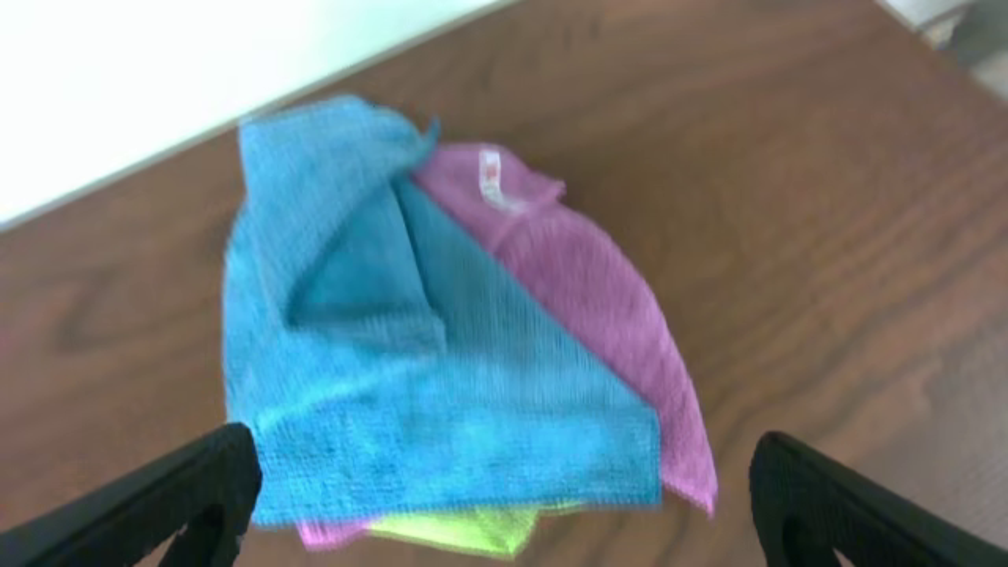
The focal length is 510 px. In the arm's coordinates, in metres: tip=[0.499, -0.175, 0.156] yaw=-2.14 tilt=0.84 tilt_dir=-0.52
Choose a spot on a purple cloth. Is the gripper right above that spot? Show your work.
Purple cloth: at (607, 300)
Going straight down, the gripper lands at: (517, 487)
Gap right in the image ≈ 0.040 m
Gap up in the image ≈ 0.078 m
Image right, in the arm's axes = (cos(yaw), sin(yaw)) = (cos(-2.14), sin(-2.14)) = (-0.539, -0.842)
Image up, in the arm's axes = (-sin(yaw), cos(yaw)) = (0.842, -0.539)
Move = gap right × image right + gap up × image up = 0.040 × (-0.539, -0.842) + 0.078 × (0.842, -0.539) = (0.044, -0.076) m
Goal = tip + move = (0.499, -0.175) + (0.044, -0.076) = (0.543, -0.251) m
Distance to move = √(0.044² + (-0.076)²) = 0.088 m
Lined up (within 0.02 m)? 0.088 ≥ 0.02, so no
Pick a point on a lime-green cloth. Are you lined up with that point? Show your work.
Lime-green cloth: at (457, 533)
Going straight down, the gripper lands at: (517, 487)
Gap right in the image ≈ -0.027 m
Gap up in the image ≈ -0.019 m
Image right, in the arm's axes = (cos(yaw), sin(yaw)) = (cos(-2.14), sin(-2.14)) = (-0.539, -0.842)
Image up, in the arm's axes = (-sin(yaw), cos(yaw)) = (0.842, -0.539)
Move = gap right × image right + gap up × image up = -0.027 × (-0.539, -0.842) + (-0.019) × (0.842, -0.539) = (-0.001, 0.033) m
Goal = tip + move = (0.499, -0.175) + (-0.001, 0.033) = (0.498, -0.142) m
Distance to move = √((-0.001)² + 0.033²) = 0.033 m
Lined up (within 0.02 m)? 0.033 ≥ 0.02, so no
